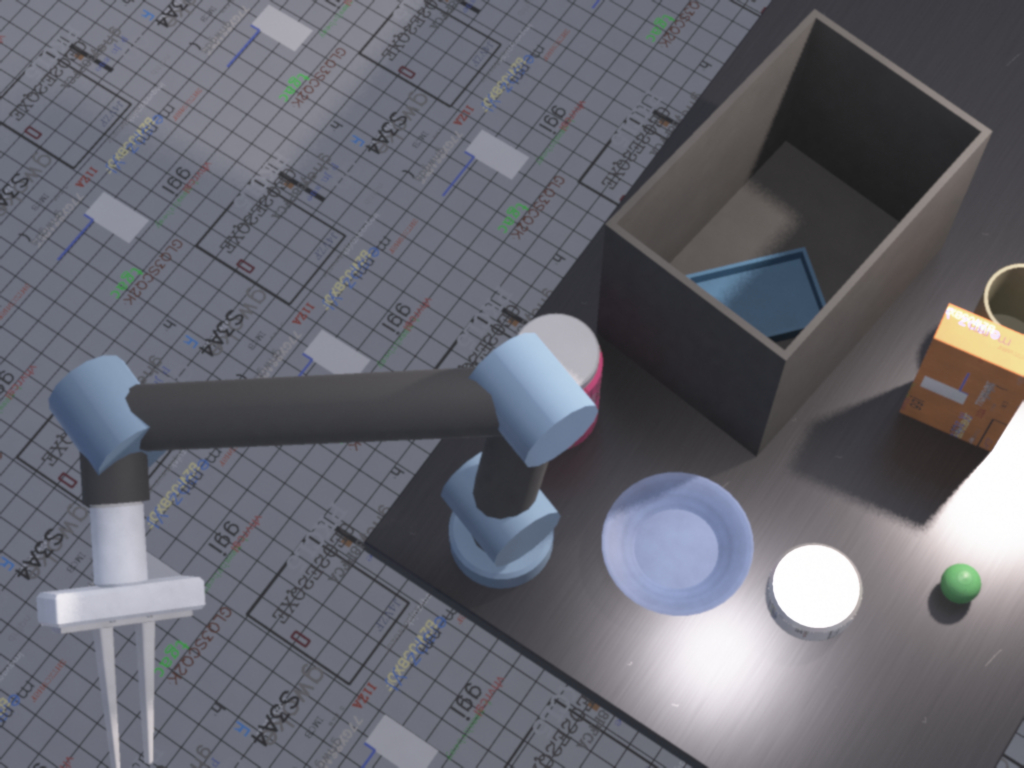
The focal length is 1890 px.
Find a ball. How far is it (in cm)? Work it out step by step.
Location: (960, 583)
Endpoints: (946, 569), (974, 597)
Apparent size = sqrt((974 - 946)**2 + (597 - 569)**2) = 40 px
Actual size ~ 3.5 cm
Distance = focal length * actual size / apparent size = 1890 * 3.5 / 40 = 165.4 cm
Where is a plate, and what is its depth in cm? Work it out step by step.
Location: (677, 544)
Endpoints: (602, 544), (752, 544)
Apparent size = 752 - 602 = 150 px
Actual size ~ 13.9 cm
Distance = focal length * actual size / apparent size = 1890 * 13.9 / 150 = 175.1 cm
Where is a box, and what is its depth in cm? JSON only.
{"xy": [969, 379], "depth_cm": 170.1}
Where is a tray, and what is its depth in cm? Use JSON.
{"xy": [768, 292], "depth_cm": 186.6}
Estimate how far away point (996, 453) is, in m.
1.80
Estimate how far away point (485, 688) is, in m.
2.42
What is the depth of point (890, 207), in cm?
189.3
